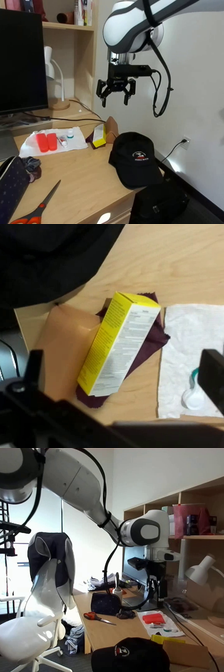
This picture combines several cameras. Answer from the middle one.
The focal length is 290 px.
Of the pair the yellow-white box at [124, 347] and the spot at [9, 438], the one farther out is the yellow-white box at [124, 347].
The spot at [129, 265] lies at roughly 35.8 centimetres from the camera.
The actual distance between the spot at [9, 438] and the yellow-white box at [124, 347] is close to 24.4 centimetres.
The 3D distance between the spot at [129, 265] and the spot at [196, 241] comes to 8.3 centimetres.
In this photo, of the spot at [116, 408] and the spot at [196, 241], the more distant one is the spot at [116, 408].
